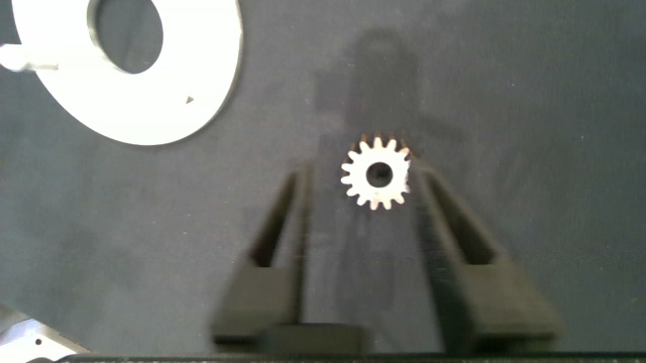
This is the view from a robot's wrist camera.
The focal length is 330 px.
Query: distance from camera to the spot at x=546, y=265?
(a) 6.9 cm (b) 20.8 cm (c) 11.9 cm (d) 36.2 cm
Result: b
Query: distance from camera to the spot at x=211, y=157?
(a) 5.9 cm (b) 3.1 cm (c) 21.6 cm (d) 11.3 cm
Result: c
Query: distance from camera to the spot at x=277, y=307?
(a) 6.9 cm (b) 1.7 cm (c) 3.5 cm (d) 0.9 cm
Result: a
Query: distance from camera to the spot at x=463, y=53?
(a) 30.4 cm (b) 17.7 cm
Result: b
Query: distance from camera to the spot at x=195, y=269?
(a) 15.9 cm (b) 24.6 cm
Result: b
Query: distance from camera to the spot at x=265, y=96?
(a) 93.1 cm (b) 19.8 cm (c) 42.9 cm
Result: b
